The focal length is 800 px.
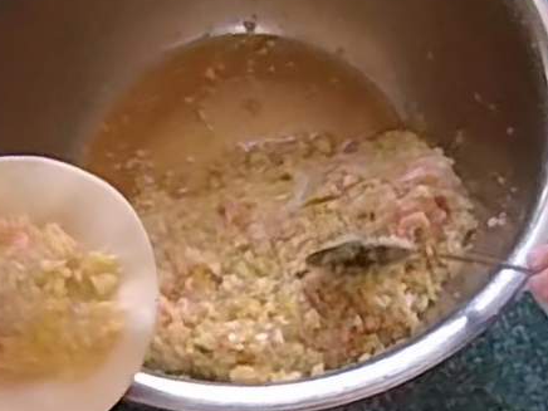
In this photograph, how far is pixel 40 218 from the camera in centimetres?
23.9

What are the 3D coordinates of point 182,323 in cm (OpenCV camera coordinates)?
(-3.7, 4.7, 32.6)

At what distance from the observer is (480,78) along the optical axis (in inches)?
14.76

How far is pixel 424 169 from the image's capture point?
0.362 meters

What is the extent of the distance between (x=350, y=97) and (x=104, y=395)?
25.1 cm

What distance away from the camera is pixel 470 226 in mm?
360

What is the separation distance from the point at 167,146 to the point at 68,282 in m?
0.201

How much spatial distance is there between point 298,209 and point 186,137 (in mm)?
83

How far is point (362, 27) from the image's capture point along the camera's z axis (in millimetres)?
419

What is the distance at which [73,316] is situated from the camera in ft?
0.745

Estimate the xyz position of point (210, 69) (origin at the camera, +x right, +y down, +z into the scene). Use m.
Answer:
(-0.035, -0.075, 0.439)

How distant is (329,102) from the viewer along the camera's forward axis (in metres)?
0.434

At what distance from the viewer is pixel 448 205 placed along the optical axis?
1.185ft

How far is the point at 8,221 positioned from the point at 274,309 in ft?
0.440

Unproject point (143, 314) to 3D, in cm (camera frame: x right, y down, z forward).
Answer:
(-3.8, 3.2, 23.7)

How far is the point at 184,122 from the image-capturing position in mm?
428

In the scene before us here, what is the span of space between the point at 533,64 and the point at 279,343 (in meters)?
0.154

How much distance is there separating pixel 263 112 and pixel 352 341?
0.477ft
